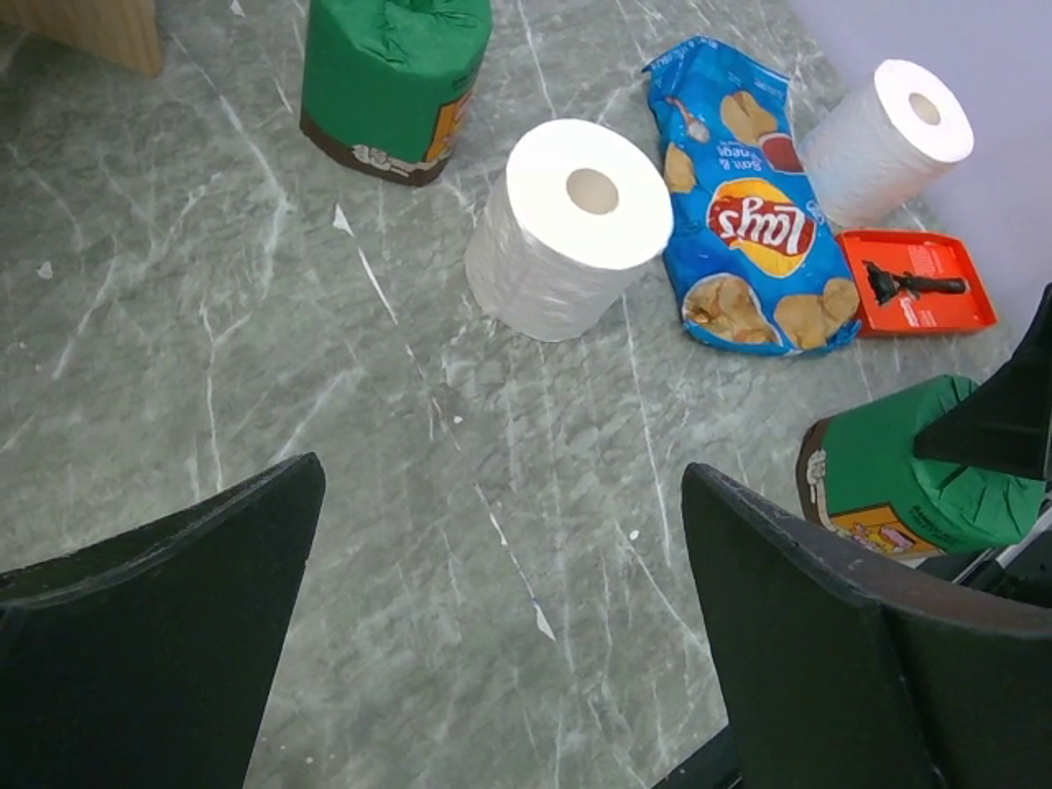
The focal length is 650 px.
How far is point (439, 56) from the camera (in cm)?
38.7
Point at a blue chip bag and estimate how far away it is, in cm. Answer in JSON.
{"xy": [753, 258], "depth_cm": 52.4}
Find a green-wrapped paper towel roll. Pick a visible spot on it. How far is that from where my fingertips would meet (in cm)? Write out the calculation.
Where the fingertips would meet: pixel (498, 475), depth ≈ 14.9 cm
Green-wrapped paper towel roll: pixel (388, 64), depth ≈ 37.6 cm
Ahead = object depth − fingertip depth = 37.6 − 14.9 = 22.7 cm
Right of the fingertips ≈ -7.4 cm
Down from the fingertips ≈ -21.4 cm
Total distance = √(ahead² + right² + down²) = √(22.7² + (-7.4)² + (-21.4)²) = 32.1 cm
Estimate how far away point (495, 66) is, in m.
0.548
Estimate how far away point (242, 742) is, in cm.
11.1
